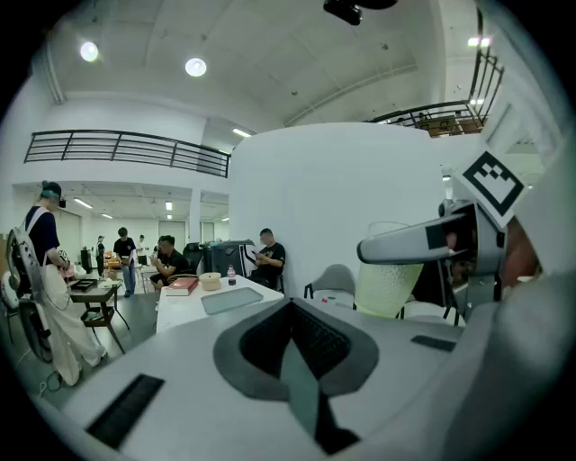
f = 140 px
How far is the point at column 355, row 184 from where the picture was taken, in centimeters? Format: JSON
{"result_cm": 134.0}

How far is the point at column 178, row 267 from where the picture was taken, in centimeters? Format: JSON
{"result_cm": 165.0}

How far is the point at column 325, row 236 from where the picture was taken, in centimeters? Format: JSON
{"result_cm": 157.3}

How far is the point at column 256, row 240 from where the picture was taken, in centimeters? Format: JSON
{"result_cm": 249.2}

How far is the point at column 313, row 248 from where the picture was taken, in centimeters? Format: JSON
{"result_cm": 167.6}

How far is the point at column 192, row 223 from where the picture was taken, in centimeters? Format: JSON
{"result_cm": 284.9}

